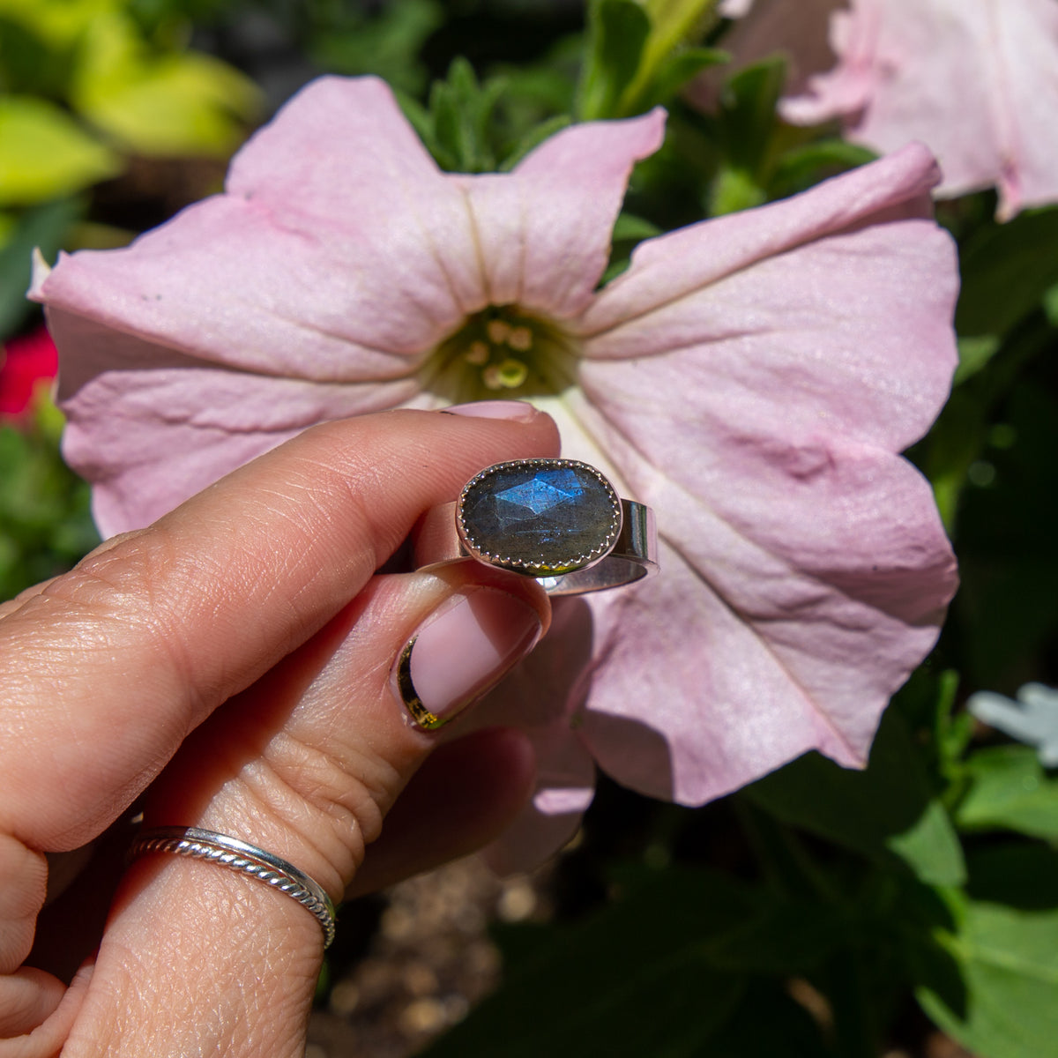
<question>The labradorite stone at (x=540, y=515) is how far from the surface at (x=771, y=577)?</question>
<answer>25 mm</answer>
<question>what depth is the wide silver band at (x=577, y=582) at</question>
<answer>151 mm</answer>
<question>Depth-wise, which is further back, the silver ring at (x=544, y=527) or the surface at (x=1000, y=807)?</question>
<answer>The surface at (x=1000, y=807)</answer>
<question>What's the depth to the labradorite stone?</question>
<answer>138 mm</answer>
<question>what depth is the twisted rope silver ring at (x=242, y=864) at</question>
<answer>141 mm</answer>
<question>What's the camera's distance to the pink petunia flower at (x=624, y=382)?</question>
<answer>158 mm</answer>
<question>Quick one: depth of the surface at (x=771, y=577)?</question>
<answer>150 mm</answer>
